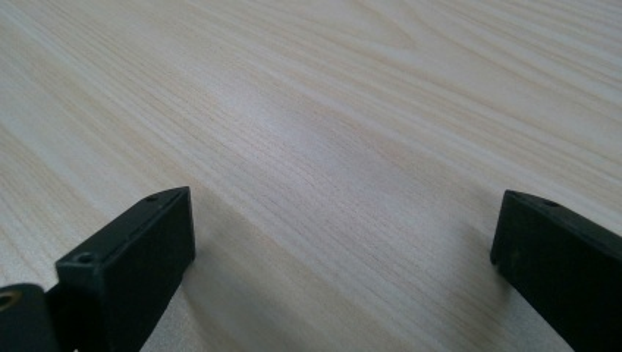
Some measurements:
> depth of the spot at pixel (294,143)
Estimated at 11.7 centimeters.
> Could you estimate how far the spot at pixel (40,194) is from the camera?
The camera is 10.8 centimeters from the spot at pixel (40,194).
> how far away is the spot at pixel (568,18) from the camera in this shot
Roughly 14.8 centimeters from the viewpoint.
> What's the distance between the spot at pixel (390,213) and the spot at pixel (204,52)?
About 10.4 centimeters apart.
